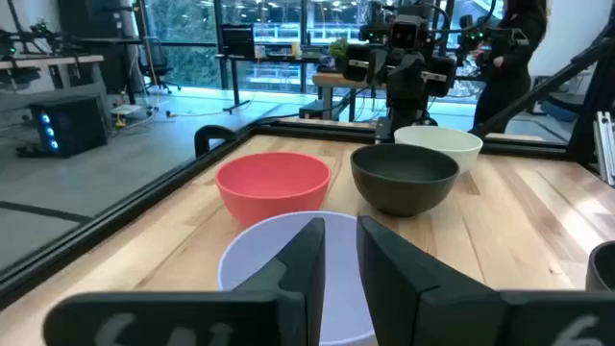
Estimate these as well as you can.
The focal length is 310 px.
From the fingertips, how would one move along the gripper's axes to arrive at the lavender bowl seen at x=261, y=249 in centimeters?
Along the gripper's own axes, the lavender bowl seen at x=261, y=249 is offset from the fingertips by 5.4 centimeters left, 10.1 centimeters down and 14.2 centimeters forward.
